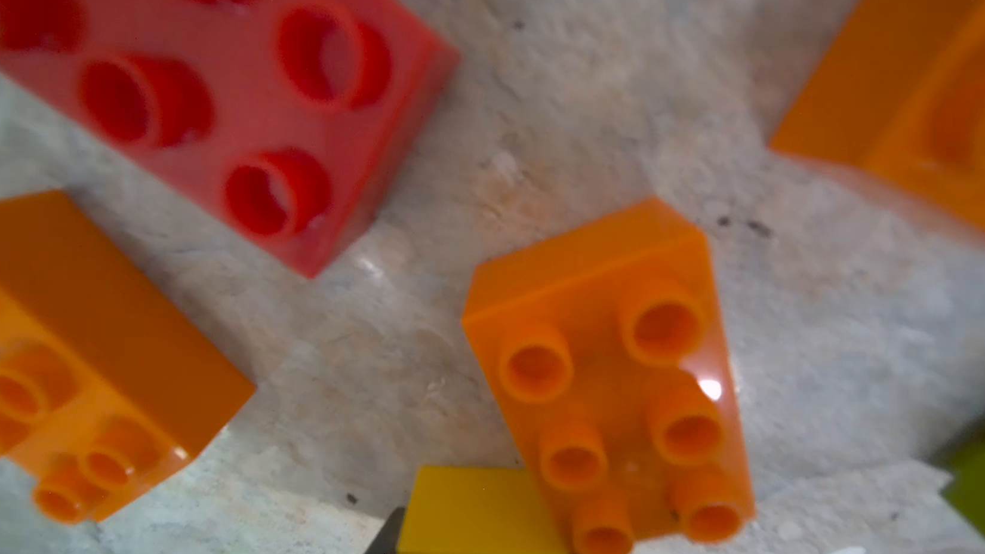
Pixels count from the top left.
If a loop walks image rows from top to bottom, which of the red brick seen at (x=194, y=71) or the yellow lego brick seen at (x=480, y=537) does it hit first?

the red brick

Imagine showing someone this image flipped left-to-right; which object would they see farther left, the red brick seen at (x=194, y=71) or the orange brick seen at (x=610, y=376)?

the orange brick

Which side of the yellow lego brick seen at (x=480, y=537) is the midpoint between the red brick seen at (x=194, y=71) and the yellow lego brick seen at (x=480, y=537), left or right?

left

